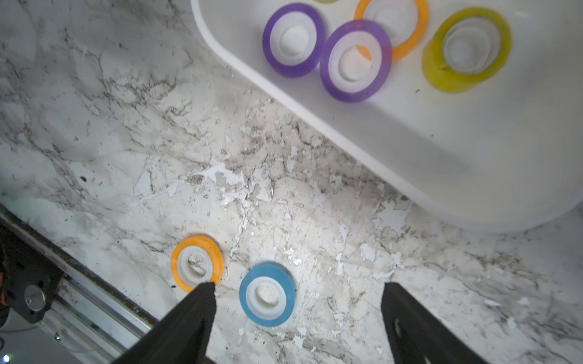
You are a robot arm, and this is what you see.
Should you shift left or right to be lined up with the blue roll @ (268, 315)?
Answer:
Left, I think.
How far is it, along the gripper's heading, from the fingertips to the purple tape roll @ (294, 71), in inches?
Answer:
About 5.1 in along the axis.
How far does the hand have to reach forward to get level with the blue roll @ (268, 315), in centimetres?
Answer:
Still 5.8 cm.
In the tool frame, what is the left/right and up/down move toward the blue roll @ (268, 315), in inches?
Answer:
Go 1.0 in left and 4.2 in down.
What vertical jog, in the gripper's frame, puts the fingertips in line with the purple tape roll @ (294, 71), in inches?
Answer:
It's 3.5 in up in the gripper's frame.
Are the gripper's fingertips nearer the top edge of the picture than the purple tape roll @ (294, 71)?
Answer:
No.
